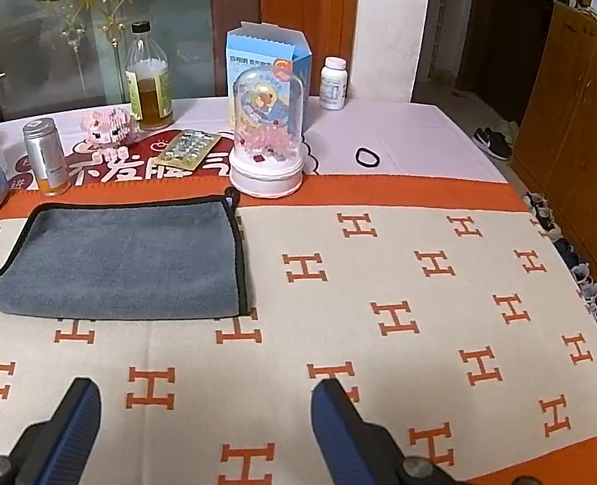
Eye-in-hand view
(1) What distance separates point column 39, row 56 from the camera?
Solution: 69.1 cm
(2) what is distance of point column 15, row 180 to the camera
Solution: 55.6 cm
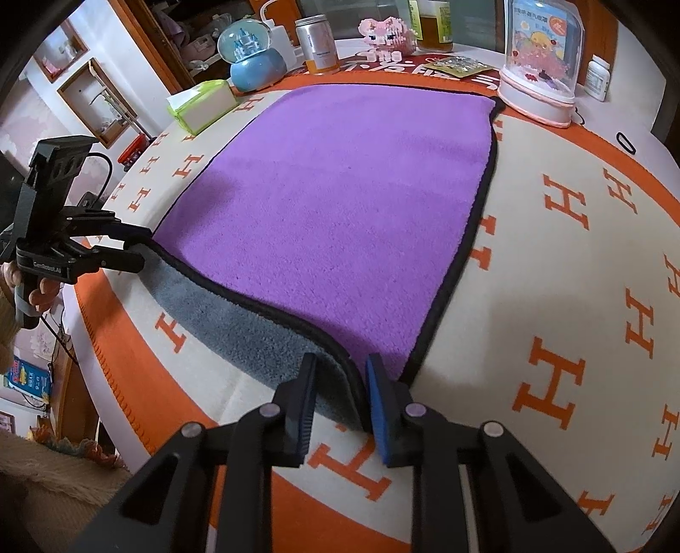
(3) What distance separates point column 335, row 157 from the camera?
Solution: 20.2 cm
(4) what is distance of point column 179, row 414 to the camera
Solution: 15.1 cm
